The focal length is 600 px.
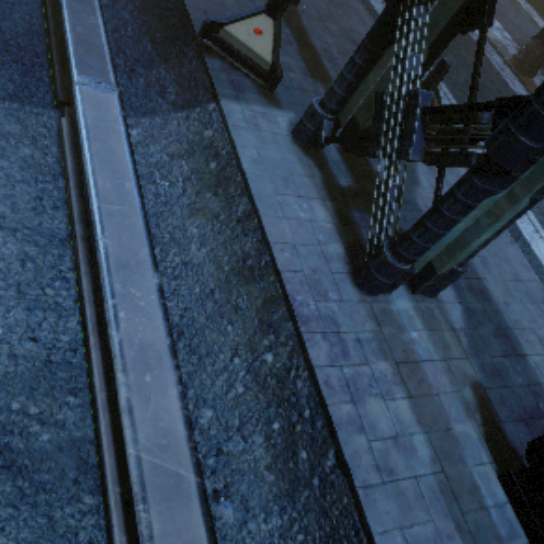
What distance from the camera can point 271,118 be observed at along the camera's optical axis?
29.3ft

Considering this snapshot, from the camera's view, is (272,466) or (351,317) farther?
(351,317)

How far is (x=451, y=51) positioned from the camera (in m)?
14.4

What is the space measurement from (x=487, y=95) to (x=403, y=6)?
743 cm

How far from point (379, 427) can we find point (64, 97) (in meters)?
6.14

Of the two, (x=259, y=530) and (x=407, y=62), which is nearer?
(x=259, y=530)

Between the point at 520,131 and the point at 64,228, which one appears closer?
the point at 520,131

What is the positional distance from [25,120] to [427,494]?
6847 millimetres

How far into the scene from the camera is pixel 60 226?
23.9ft

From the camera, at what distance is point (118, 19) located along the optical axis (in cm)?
1013

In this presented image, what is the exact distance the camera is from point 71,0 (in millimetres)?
8883

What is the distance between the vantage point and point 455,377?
24.7 feet

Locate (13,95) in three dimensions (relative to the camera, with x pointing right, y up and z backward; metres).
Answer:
(-3.70, 2.54, -8.17)

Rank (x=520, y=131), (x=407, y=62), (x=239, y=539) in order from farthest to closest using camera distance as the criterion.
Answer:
(x=407, y=62)
(x=239, y=539)
(x=520, y=131)

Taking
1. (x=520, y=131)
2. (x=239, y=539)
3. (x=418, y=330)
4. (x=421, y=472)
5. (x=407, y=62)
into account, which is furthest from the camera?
(x=418, y=330)

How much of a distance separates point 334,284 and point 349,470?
229 cm

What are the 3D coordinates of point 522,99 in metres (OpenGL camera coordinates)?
(2.40, 1.68, -5.77)

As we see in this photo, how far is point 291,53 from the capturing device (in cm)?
1048

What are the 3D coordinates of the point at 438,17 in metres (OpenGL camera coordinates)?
(2.16, 3.33, -7.65)

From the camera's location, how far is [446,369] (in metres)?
7.53

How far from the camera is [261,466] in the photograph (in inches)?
251

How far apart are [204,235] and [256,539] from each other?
11.9 ft

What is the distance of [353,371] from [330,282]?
120 cm
